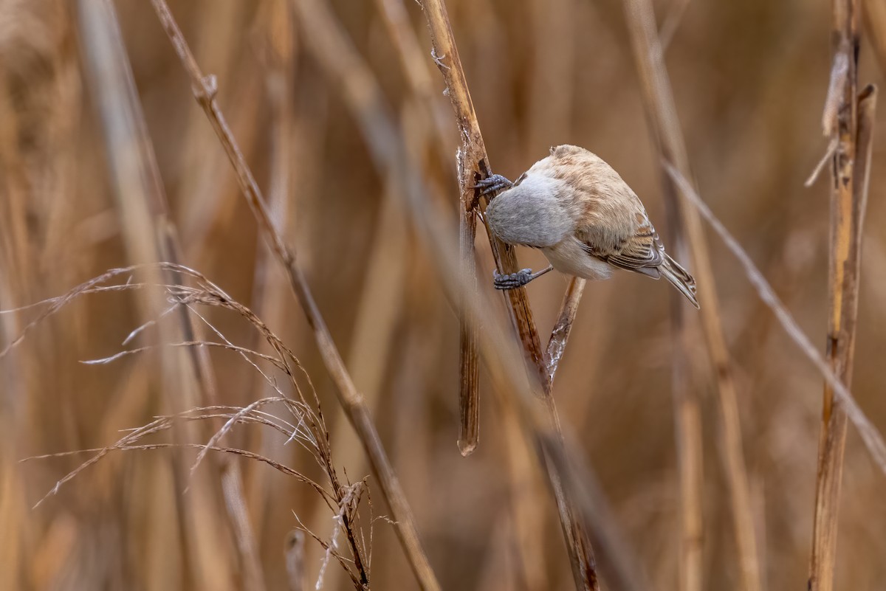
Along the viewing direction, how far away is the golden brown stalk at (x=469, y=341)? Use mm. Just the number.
373
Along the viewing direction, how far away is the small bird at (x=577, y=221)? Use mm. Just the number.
429
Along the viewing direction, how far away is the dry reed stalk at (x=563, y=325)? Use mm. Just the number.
396
